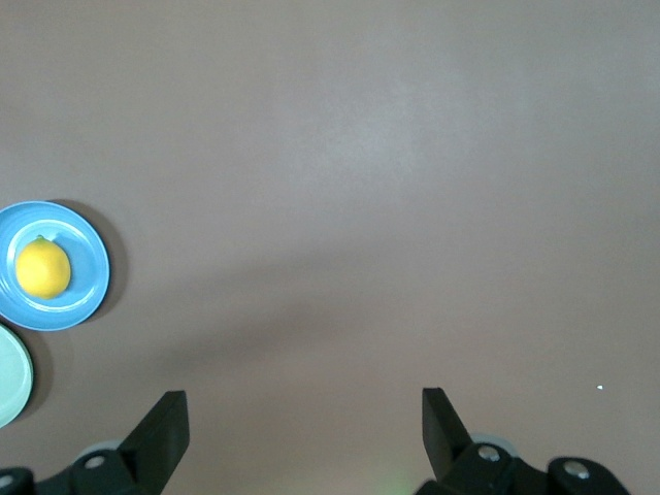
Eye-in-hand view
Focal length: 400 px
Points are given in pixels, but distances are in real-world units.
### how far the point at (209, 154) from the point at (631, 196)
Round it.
Approx. 0.65 meters.

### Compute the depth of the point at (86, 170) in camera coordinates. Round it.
Approx. 0.60 meters.

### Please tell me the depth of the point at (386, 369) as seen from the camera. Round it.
Approx. 0.65 meters.

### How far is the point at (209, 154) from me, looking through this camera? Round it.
Approx. 0.60 meters.

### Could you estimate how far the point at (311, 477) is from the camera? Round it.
Approx. 0.68 meters.

